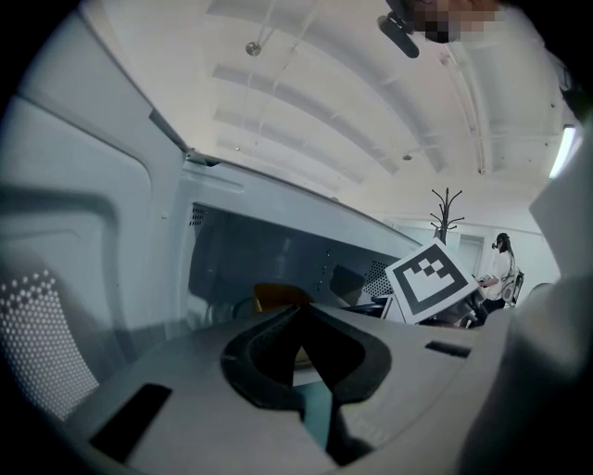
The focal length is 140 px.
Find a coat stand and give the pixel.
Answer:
(447, 209)

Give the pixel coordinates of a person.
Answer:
(505, 264)

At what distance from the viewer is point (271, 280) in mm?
369

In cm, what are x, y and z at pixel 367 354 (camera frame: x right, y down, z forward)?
(2.9, 5.0, 4.5)

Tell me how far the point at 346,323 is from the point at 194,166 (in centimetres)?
13.8

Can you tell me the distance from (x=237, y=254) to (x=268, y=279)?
0.11m

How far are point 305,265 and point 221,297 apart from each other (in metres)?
0.23

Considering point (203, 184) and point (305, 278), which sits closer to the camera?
point (203, 184)

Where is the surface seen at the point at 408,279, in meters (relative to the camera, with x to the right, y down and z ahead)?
(0.106, 0.042, 0.112)

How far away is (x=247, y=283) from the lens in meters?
0.34

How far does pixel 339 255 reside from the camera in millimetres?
356

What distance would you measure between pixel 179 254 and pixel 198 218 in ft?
0.11

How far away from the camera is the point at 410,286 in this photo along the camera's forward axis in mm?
106

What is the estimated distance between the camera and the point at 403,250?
0.17 m

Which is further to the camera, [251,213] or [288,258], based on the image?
[288,258]

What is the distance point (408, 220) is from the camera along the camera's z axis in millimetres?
3919

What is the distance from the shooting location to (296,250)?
0.38 m

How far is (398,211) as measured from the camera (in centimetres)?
391.5

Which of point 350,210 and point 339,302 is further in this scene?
point 339,302
